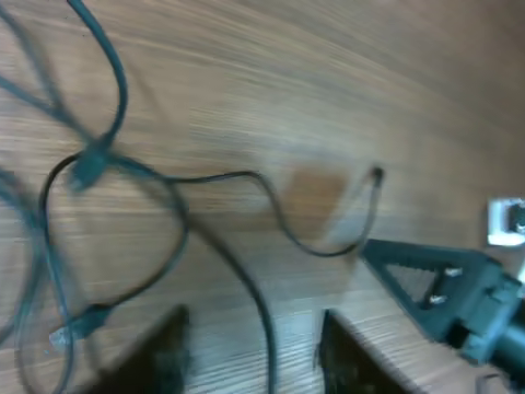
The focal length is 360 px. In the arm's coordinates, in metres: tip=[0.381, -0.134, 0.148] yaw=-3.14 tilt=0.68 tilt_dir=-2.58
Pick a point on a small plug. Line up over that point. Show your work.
Small plug: at (88, 322)
Going straight down, the gripper lands at: (117, 226)
Gap right in the image ≈ -0.019 m
Gap up in the image ≈ -0.060 m
Image right, in the arm's axes = (cos(yaw), sin(yaw)) = (cos(-3.14), sin(-3.14)) = (-1.000, -0.002)
Image up, in the arm's axes = (-sin(yaw), cos(yaw)) = (0.002, -1.000)
Move = gap right × image right + gap up × image up = -0.019 × (-1.000, -0.002) + (-0.060) × (0.002, -1.000) = (0.019, 0.060) m
New position = tip + move = (0.381, -0.134) + (0.019, 0.060) = (0.400, -0.074) m
Distance to move = √(0.019² + 0.060²) = 0.063 m
Lined up to begin with (within 0.02 m)? 0.063 ≥ 0.02, so no
